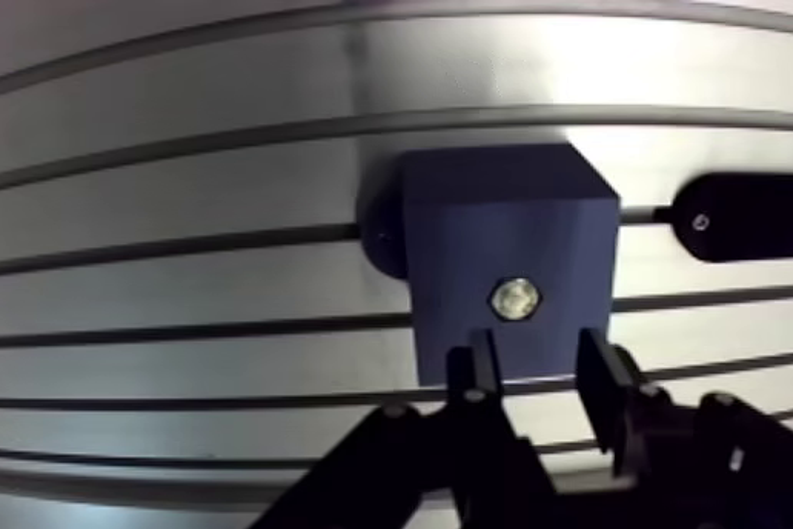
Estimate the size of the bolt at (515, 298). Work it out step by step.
True size ~ 1.6 cm
Opposite edges: (498, 316), (531, 283)
Apparent size = sqrt((531 - 498)**2 + (316 - 283)**2) = 47 px
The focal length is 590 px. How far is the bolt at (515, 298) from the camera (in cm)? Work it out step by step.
Distance from the camera = focal length * true size / apparent size = 590 * 1.6 / 47 = 20.1 cm
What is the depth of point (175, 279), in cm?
28.0
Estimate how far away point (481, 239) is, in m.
0.198
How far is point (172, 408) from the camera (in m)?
0.324
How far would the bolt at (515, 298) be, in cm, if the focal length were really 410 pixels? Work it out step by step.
Distance from the camera = focal length * true size / apparent size = 410 * 1.6 / 47 = 14.0 cm
